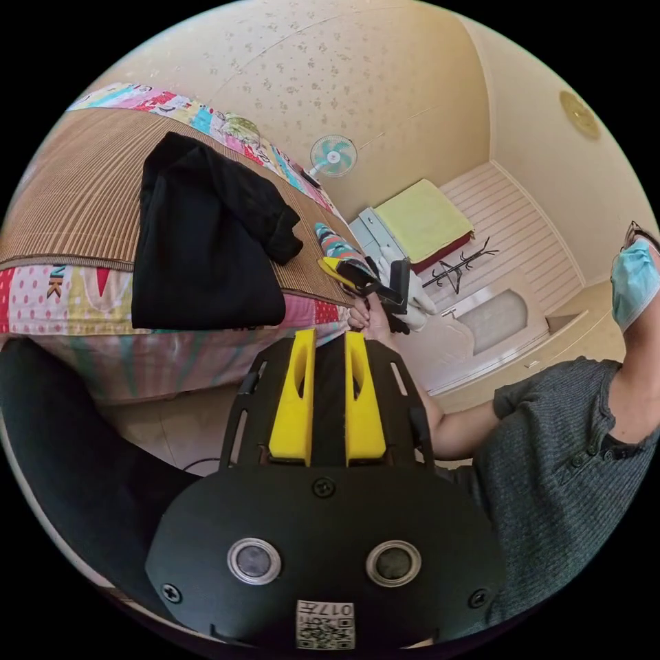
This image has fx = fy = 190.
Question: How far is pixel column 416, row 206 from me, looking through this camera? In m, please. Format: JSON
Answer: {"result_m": 2.028}

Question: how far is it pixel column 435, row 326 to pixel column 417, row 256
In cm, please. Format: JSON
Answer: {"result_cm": 88.1}

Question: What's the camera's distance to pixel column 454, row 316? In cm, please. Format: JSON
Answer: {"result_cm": 213.3}

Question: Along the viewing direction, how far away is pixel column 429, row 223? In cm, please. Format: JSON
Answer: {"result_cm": 196.8}

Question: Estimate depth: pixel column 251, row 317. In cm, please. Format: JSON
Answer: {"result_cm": 32.7}

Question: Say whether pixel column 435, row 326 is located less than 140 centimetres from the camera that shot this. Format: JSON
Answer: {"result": false}

